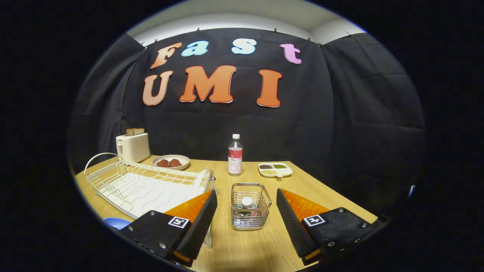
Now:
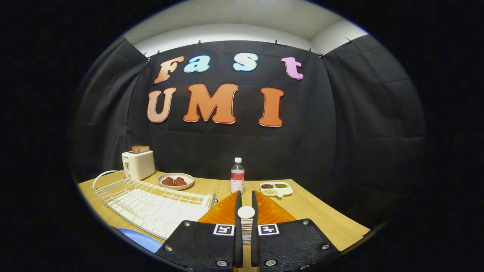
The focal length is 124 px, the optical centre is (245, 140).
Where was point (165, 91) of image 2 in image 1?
[162, 75]
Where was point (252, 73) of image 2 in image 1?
[250, 56]
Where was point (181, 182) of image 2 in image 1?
[176, 164]
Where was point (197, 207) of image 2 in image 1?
[191, 187]
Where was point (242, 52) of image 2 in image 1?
[241, 38]
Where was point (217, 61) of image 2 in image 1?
[215, 46]
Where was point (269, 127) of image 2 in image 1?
[267, 107]
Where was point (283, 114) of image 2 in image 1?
[281, 95]
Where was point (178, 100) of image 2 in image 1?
[175, 82]
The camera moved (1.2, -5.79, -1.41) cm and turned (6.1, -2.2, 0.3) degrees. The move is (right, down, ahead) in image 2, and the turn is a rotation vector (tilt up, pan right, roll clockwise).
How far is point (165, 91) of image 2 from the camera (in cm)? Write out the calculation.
Same point in image 1: (162, 75)
Lens distortion: too large to triangulate
Depth by eye ≈ 71.2 cm
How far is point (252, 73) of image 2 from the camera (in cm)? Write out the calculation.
Same point in image 1: (250, 56)
Lens distortion: too large to triangulate
Depth by eye ≈ 73.9 cm
